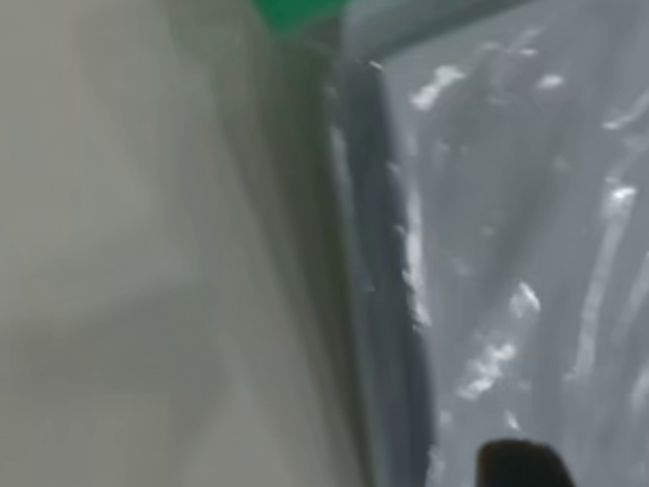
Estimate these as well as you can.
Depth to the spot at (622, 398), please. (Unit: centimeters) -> Estimated at 28.7cm.
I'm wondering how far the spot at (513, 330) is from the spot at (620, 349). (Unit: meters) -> I get 0.032m.
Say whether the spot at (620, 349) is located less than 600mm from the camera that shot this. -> Yes
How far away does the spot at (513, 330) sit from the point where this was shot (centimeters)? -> I'd estimate 26.6cm.
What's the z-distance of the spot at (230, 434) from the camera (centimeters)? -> Around 24.1cm.
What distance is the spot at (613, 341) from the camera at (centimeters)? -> About 28.3cm.
